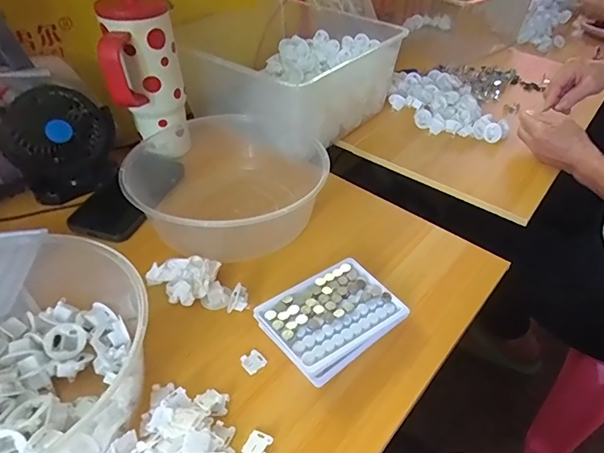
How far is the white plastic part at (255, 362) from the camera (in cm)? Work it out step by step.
Endpoints: (243, 369), (262, 354)
Physical span: about 2.3 cm
Span in pixels = sqrt((262 - 243)^2 + (369 - 354)^2) = 24 px
Focal length: about 450 px
Distance = focal length * physical span / span in pixels = 450 * 2.3 / 24 = 43.1 cm
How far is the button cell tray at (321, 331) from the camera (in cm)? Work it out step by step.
Endpoints: (283, 353), (374, 277)
Physical span: about 12.1 cm
Span in pixels = sqrt((374 - 283)^2 + (353 - 277)^2) = 119 px
Distance = focal length * physical span / span in pixels = 450 * 12.1 / 119 = 45.8 cm
